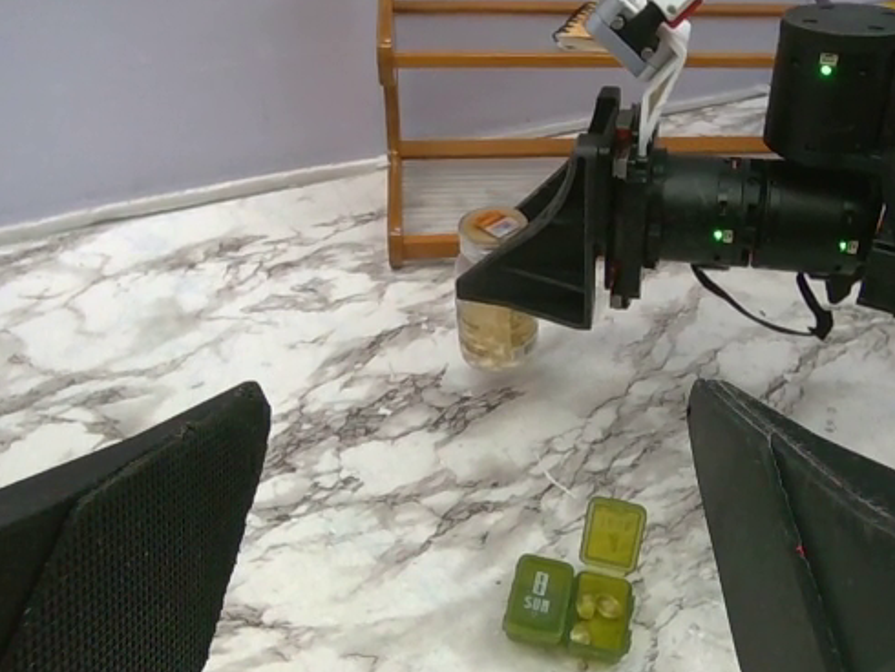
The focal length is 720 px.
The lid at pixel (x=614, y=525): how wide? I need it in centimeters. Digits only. 2.8
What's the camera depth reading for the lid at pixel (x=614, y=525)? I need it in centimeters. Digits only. 34.8
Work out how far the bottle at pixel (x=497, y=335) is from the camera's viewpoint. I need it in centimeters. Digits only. 42.8
